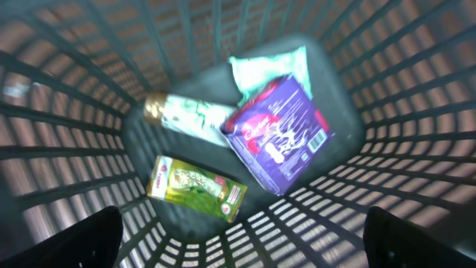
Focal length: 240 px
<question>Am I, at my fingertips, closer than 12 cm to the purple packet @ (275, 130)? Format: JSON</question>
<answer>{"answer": false}</answer>
